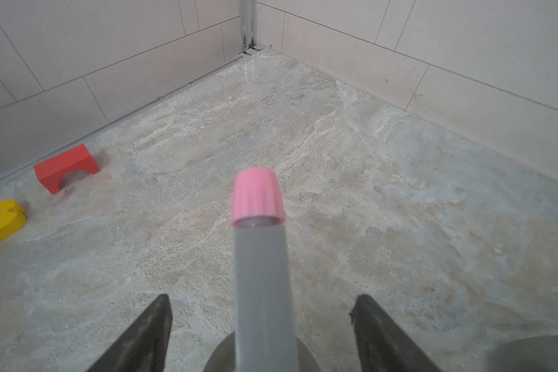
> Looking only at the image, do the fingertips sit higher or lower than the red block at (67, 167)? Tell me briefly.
In the image, the fingertips appear lower than the red block at (67, 167).
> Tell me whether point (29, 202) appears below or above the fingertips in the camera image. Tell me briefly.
Point (29, 202) appears above the fingertips in the camera image.
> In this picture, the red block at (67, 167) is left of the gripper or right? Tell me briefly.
I'm going with left.
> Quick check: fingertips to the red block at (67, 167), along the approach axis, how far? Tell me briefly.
Around 21.8 cm to go.
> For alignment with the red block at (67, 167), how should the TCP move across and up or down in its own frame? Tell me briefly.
It's 25.2 cm to the left and 5.7 cm down.
